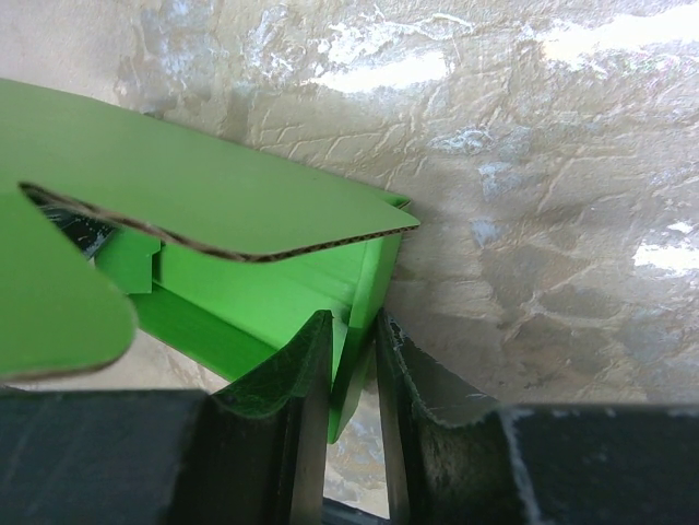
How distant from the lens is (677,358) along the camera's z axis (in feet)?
0.367

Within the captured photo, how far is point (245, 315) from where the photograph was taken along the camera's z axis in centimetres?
18.0

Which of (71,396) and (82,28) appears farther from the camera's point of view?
(82,28)

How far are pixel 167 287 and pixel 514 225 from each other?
157mm

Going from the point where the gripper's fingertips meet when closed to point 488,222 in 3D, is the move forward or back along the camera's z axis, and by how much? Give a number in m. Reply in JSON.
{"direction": "back", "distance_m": 0.024}

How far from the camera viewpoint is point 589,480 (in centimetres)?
3.0

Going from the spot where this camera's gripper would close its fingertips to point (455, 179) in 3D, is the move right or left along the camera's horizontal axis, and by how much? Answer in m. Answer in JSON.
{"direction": "right", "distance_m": 0.030}

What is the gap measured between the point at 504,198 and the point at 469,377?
60 mm

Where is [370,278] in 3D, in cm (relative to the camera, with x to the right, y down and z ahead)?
(0.4, 0.3, 12.5)

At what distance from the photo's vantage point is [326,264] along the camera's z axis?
0.502 ft

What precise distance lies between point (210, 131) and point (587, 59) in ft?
0.422

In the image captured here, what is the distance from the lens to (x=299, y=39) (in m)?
0.137

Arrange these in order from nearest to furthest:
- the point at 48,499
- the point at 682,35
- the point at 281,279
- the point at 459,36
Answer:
1. the point at 48,499
2. the point at 682,35
3. the point at 459,36
4. the point at 281,279

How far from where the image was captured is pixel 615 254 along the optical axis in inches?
4.41

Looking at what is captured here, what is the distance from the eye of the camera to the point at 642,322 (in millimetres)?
113

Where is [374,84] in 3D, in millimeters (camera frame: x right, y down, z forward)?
(5, -56, 130)

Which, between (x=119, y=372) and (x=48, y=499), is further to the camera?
(x=119, y=372)

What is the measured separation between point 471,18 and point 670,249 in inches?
3.08

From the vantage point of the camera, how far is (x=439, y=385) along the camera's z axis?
83mm

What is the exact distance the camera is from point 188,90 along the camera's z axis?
0.541ft

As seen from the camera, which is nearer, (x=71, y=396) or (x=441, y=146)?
(x=71, y=396)

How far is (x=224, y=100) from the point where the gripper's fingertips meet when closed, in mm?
94

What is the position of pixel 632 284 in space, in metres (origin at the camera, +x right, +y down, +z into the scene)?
(0.072, 0.004, 0.112)

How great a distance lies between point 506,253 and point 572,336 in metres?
0.030

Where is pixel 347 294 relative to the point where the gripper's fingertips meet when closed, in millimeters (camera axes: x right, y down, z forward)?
(-2, -9, 3)

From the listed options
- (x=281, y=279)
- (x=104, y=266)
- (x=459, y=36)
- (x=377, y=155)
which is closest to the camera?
(x=459, y=36)

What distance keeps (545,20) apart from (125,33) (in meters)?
0.160
